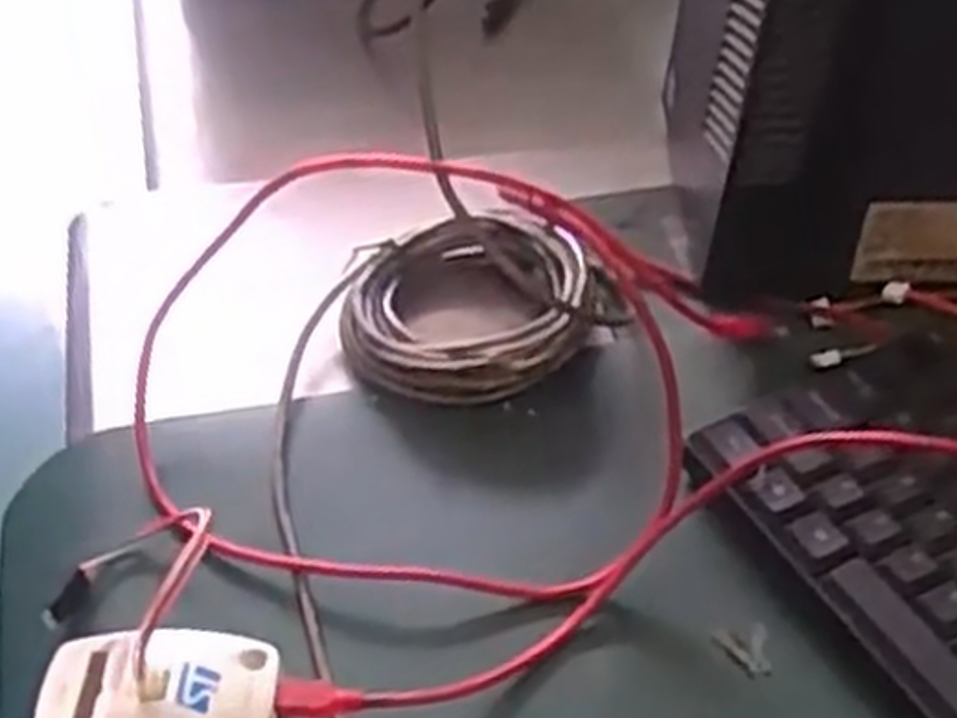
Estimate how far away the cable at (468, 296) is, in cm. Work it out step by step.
Edge pixels: (340, 307), (597, 307)
Physical span ~ 10.6 cm
Span in the image = 597 - 340 = 257 px
Focal length ~ 1380 px
Distance from the camera = focal length * physical span / span in the image = 1380 * 10.6 / 257 = 56.9 cm
